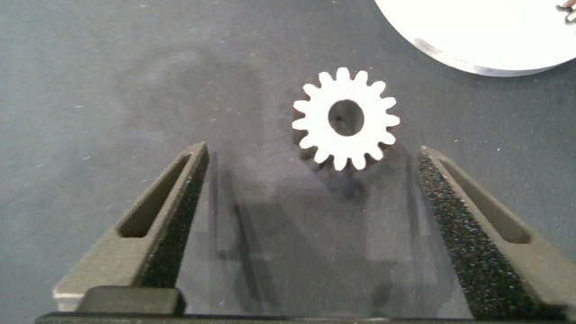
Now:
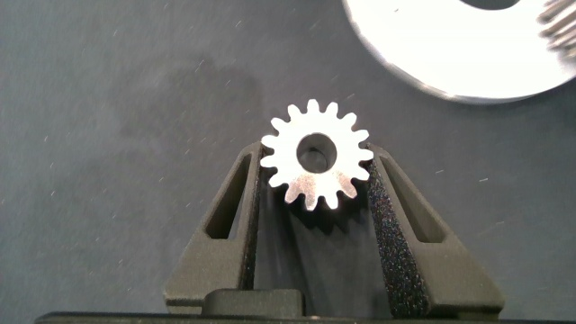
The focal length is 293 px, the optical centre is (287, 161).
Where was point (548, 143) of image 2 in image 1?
[562, 114]
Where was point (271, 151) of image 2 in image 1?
[302, 115]
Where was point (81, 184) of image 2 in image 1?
[112, 149]
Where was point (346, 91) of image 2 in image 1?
[368, 63]
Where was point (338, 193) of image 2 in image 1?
[365, 155]
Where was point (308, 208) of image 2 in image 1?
[336, 168]
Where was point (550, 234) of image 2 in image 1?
[563, 200]
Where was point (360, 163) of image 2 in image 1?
[387, 128]
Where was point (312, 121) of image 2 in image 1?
[342, 88]
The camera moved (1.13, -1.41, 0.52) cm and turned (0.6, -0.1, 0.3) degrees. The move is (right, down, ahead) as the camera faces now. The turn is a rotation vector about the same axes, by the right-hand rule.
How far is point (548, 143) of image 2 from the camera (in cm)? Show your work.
In image 1: (562, 114)
Lens distortion: small
Without the rotation = (562, 114) rotated by (-0.6, 0.1, -0.3) degrees = (562, 116)
Shift in y = 116 - 143 = -27 px
Pixels from centre = 116 - 161 = -45 px
Depth = (focal length * move down - pixels from centre * move ahead) / shift = (293 * (-1.41) - (-45) * 0.52) / (-27) = (-413.13 - (-23.4)) / (-27) = -389.73 / (-27) = 14.4 cm
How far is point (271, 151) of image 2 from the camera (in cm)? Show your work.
In image 1: (302, 115)
Lens distortion: small
Without the rotation = (302, 115) rotated by (-0.6, 0.1, -0.3) degrees = (302, 118)
Shift in y = 118 - 151 = -33 px
Pixels from centre = 118 - 161 = -43 px
Depth = (focal length * move down - pixels from centre * move ahead) / shift = (293 * (-1.41) - (-43) * 0.52) / (-33) = (-413.13 - (-22.36)) / (-33) = -390.77 / (-33) = 11.8 cm
